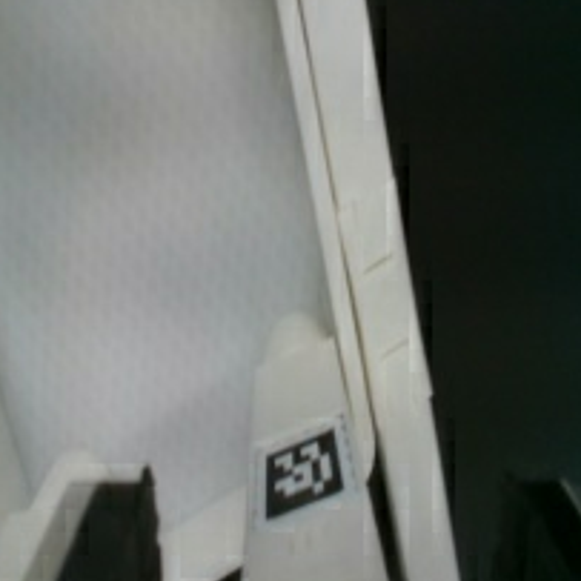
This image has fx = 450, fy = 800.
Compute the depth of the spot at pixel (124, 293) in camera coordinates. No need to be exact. Around 19 cm.
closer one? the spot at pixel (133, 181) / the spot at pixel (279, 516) The spot at pixel (279, 516).
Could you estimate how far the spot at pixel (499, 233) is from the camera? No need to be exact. Around 20 cm.
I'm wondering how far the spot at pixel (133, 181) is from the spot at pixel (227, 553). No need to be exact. Around 9 cm.
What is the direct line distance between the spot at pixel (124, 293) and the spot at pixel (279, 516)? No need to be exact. Around 11 cm.
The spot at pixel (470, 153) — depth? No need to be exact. Around 19 cm.
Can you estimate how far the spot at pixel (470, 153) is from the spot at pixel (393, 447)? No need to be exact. Around 8 cm.
